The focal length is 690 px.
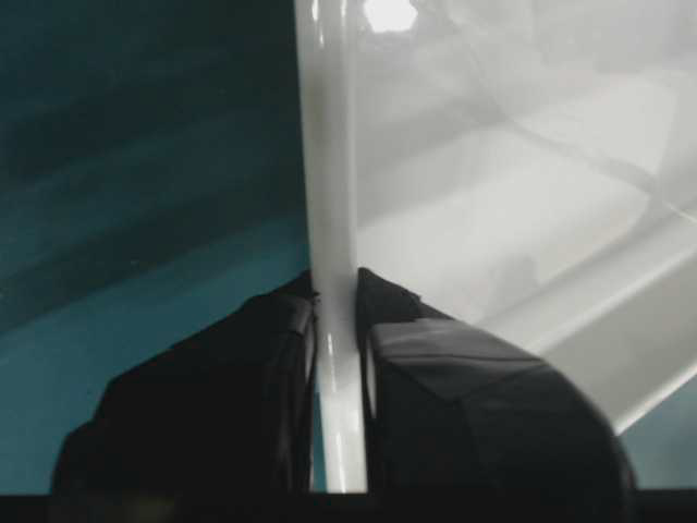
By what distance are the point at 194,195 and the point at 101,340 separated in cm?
4.3

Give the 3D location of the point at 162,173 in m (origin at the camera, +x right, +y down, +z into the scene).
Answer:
(-0.041, -0.020, 0.165)

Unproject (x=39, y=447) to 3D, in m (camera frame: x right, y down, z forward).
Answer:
(-0.075, 0.048, 0.175)

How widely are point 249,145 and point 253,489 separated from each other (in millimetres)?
113

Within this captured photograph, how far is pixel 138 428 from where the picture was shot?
8.6 centimetres

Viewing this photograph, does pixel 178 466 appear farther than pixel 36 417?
No

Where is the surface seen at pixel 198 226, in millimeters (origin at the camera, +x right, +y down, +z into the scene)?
(-35, -8, 175)

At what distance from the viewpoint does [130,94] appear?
0.502 feet

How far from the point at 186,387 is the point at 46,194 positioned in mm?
81

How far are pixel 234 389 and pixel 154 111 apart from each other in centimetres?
8.8

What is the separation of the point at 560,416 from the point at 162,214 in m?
0.112

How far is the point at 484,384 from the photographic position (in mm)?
93

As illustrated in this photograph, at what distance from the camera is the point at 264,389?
0.294 feet

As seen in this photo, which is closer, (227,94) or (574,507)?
(574,507)

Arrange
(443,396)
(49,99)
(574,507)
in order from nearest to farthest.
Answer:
(574,507), (443,396), (49,99)

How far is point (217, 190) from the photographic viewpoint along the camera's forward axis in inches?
6.87

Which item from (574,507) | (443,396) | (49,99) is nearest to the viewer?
(574,507)

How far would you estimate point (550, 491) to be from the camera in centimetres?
7.2

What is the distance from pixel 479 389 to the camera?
0.302 ft

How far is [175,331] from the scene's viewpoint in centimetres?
18.4

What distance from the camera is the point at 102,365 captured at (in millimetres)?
176

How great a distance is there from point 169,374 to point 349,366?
71 mm

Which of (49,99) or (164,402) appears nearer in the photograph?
(164,402)
